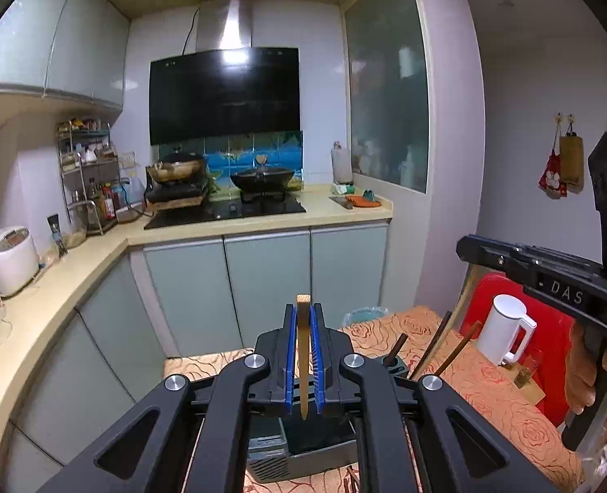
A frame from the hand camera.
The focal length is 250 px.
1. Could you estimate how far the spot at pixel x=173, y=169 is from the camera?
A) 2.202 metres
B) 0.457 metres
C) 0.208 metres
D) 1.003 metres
D
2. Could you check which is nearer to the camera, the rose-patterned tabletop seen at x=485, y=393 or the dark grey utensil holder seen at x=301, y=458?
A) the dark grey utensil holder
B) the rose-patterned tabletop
A
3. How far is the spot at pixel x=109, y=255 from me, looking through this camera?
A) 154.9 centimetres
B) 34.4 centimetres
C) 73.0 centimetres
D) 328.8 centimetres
C
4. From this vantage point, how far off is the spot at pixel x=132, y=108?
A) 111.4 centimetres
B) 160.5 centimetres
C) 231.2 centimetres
A
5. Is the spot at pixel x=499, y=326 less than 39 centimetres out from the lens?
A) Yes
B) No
B
